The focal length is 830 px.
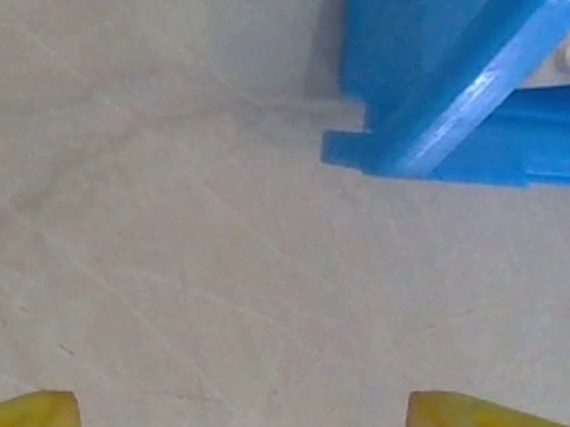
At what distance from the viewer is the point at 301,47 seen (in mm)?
234

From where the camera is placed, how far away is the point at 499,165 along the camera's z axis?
197mm

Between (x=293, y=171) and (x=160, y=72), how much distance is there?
0.048 meters

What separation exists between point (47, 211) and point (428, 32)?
10.9 cm

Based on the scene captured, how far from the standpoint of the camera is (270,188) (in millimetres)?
237

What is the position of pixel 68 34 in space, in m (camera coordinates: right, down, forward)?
(-0.057, -0.047, 0.212)

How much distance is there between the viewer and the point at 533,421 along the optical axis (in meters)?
0.086

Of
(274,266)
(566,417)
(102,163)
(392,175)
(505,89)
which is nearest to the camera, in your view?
(505,89)

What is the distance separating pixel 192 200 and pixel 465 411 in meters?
0.152

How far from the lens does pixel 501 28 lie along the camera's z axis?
143 millimetres

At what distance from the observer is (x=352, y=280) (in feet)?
0.819

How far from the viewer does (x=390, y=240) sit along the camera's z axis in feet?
0.828

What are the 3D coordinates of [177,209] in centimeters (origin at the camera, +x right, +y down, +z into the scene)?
(-3.0, -0.1, 22.9)

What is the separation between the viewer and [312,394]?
25.0 cm

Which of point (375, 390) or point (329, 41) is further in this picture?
point (375, 390)

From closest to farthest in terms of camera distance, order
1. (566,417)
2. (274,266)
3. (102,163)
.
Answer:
(102,163)
(274,266)
(566,417)

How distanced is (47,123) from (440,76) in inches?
4.19

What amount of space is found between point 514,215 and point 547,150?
67 millimetres

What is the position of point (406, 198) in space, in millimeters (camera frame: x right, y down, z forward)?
(37, -5, 252)

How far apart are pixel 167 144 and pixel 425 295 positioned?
9.3cm

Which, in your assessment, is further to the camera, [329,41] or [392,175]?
[329,41]

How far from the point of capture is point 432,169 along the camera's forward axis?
0.189 meters

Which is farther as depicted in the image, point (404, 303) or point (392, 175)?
point (404, 303)
